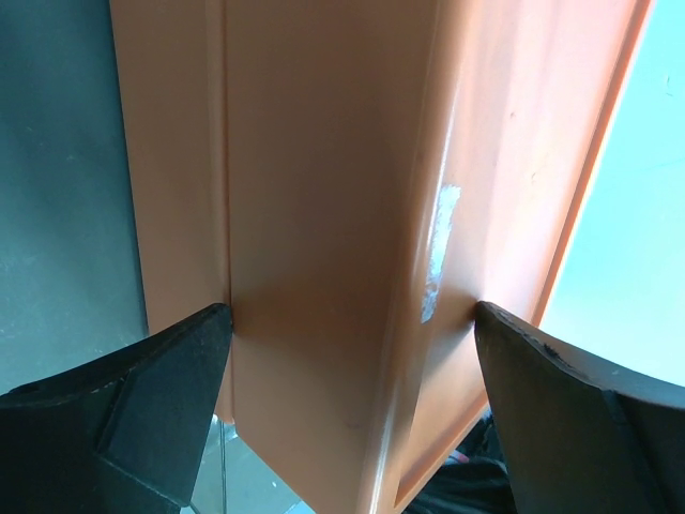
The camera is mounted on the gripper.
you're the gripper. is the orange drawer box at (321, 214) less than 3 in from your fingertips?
yes
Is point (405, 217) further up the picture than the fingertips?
yes
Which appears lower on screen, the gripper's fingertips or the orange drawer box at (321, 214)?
the gripper's fingertips
